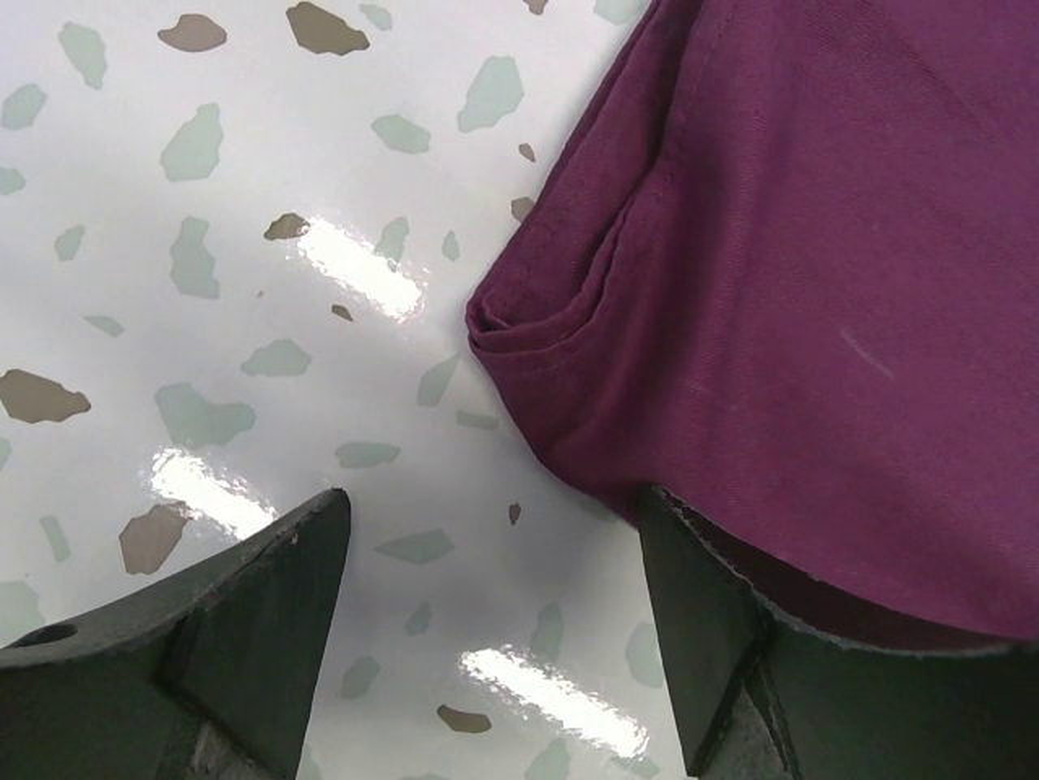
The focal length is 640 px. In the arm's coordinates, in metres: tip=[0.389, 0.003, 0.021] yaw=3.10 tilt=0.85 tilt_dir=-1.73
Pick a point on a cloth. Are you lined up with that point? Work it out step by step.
Cloth: at (758, 304)
Where the gripper would land if lowered vertically: (491, 494)
Offset right in the image ≈ 0.065 m
Offset up in the image ≈ 0.048 m
Image right, in the arm's axes = (cos(yaw), sin(yaw)) = (cos(3.10), sin(3.10)) = (-0.999, 0.042)
Image up, in the arm's axes = (-sin(yaw), cos(yaw)) = (-0.042, -0.999)
Move = offset right × image right + offset up × image up = 0.065 × (-0.999, 0.042) + 0.048 × (-0.042, -0.999) = (-0.067, -0.045) m
New position = tip + move = (0.389, 0.003) + (-0.067, -0.045) = (0.322, -0.042) m
Length of the move = √((-0.067)² + (-0.045)²) = 0.081 m
Lined up (within 0.02 m)? 0.081 ≥ 0.02, so no
